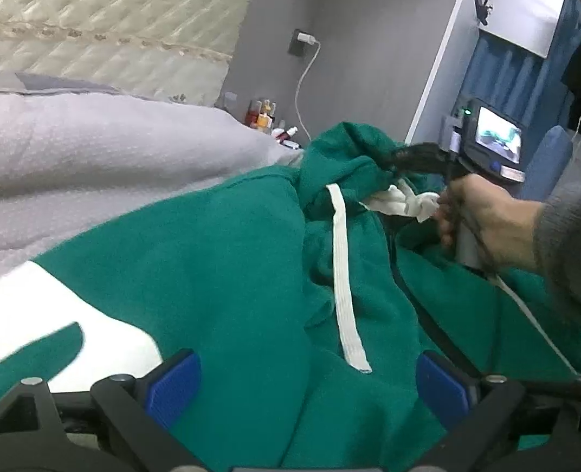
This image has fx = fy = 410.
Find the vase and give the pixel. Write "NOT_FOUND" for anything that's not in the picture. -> NOT_FOUND
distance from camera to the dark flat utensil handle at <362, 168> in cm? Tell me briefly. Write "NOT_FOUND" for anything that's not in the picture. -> NOT_FOUND
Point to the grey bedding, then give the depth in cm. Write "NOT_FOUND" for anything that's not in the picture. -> <12, 160>, 24.4 centimetres
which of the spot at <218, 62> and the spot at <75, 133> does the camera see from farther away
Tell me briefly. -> The spot at <218, 62> is further away.
